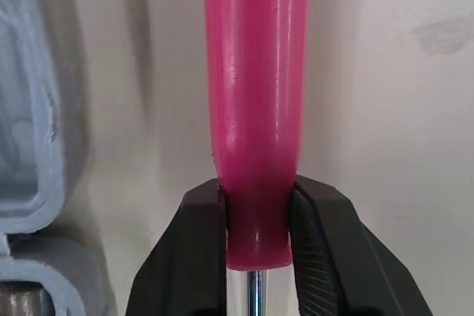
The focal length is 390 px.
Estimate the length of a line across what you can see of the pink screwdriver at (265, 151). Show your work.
Actual size: about 2.0 cm
Endpoints: (213, 151), (299, 151)
Size in the image = 299 - 213 = 86 px
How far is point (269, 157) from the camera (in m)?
0.086
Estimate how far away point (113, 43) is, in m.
0.101
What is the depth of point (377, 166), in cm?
10.5
